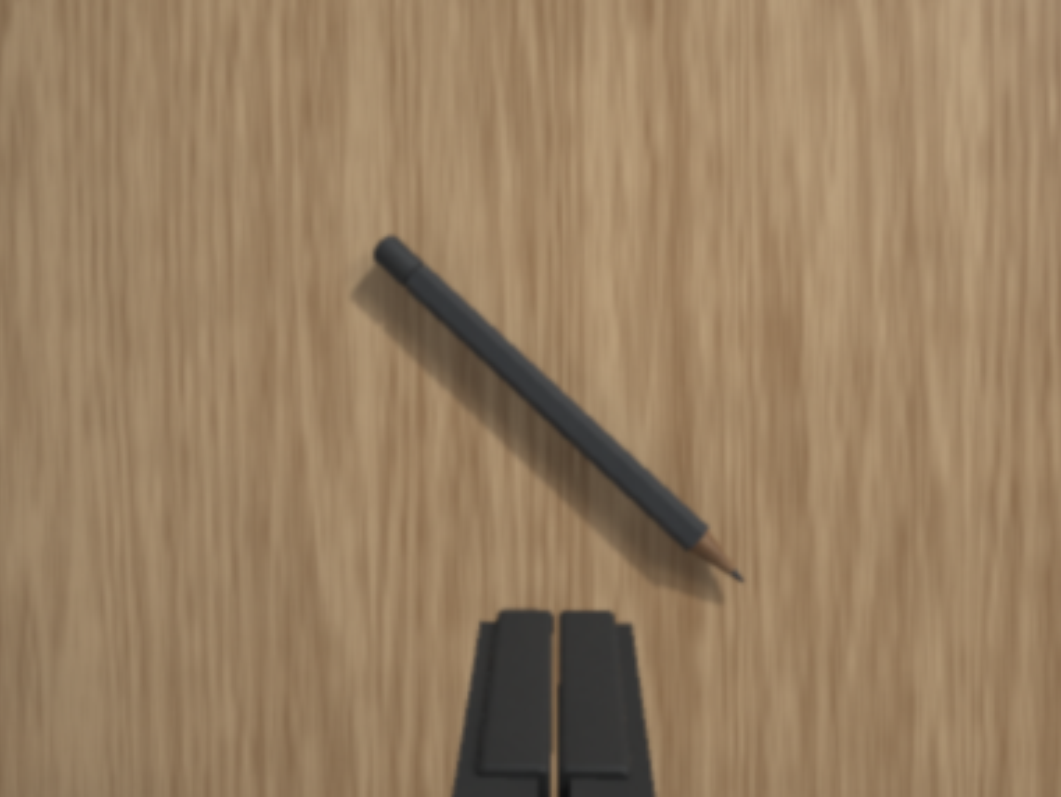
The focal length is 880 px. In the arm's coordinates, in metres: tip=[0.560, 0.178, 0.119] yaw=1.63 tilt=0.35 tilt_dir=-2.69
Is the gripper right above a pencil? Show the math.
Pencil: at (552, 402)
Going straight down, the gripper lands at: (606, 573)
Error right in the picture ≈ -0.013 m
Error up in the picture ≈ 0.041 m
Picture right, in the arm's axes = (cos(yaw), sin(yaw)) = (cos(1.63), sin(1.63)) = (-0.059, 0.998)
Picture up, in the arm's axes = (-sin(yaw), cos(yaw)) = (-0.998, -0.059)
Move = error right × picture right + error up × picture up = -0.013 × (-0.059, 0.998) + 0.041 × (-0.998, -0.059) = (-0.040, -0.015) m
New position = tip + move = (0.560, 0.178) + (-0.040, -0.015) = (0.520, 0.163) m
Length of the move = √((-0.040)² + (-0.015)²) = 0.043 m
Lined up (within 0.02 m)? 0.043 ≥ 0.02, so no
